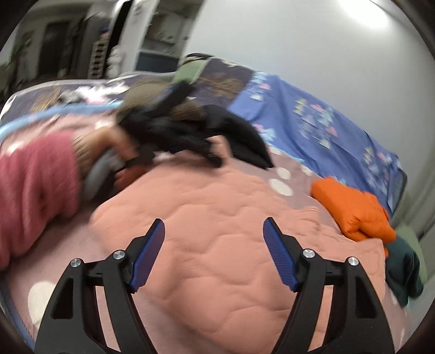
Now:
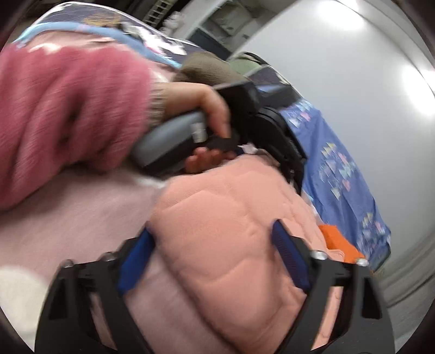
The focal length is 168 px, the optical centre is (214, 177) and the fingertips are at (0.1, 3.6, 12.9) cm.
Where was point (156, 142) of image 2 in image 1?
[91, 182]
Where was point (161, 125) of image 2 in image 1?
[91, 170]
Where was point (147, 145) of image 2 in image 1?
[87, 187]
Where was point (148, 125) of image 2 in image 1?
[84, 172]
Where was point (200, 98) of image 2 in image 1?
[106, 138]
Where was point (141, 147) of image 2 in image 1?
[85, 189]
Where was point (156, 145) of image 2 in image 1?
[92, 185]
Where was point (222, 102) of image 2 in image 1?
[122, 132]
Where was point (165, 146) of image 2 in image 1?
[97, 182]
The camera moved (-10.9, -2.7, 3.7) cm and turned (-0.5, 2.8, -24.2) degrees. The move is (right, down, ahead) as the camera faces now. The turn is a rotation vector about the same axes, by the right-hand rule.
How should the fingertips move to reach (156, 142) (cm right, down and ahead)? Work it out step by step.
Match in image 1: (91, 182)
Lens distortion: too large to triangulate
Estimated depth ~ 13.2 cm
Right of the camera ~ -4.9 cm
Down from the camera ~ -2.9 cm
Offset = (right, down, depth) - fingertips = (-4.9, -2.9, 13.2) - (0.1, 3.6, 12.9) = (-5.0, -6.5, 0.3) cm
Would closing now pinch that exact spot? no
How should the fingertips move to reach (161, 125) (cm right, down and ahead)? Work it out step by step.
Match in image 1: (91, 170)
Lens distortion: too large to triangulate
Estimated depth ~ 13.4 cm
Right of the camera ~ -4.6 cm
Down from the camera ~ -4.4 cm
Offset = (right, down, depth) - fingertips = (-4.6, -4.4, 13.4) - (0.1, 3.6, 12.9) = (-4.7, -8.0, 0.5) cm
Would closing now pinch that exact spot? no
